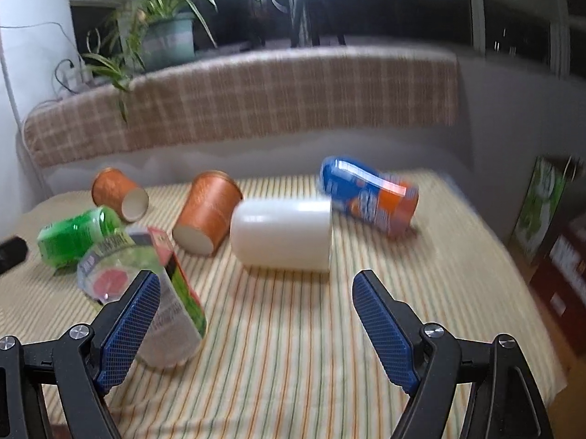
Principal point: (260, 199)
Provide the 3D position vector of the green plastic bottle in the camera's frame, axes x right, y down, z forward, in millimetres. (-247, 60, 300)
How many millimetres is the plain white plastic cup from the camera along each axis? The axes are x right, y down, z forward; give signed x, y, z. (16, 33, 256)
